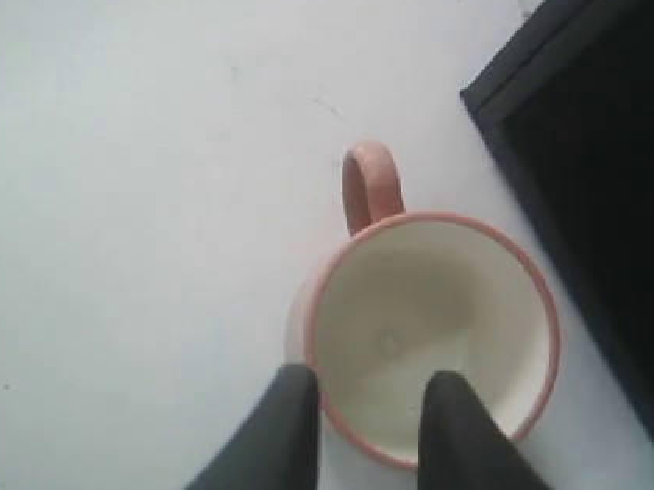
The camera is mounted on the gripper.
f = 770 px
- lens-to-pixel <559, 280> distance: 34.5 centimetres
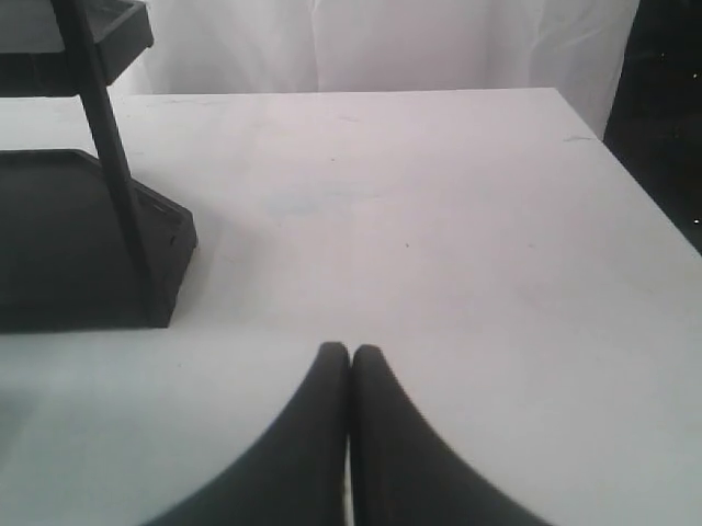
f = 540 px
- lens-to-table near <439, 197> distance: 50.1 centimetres
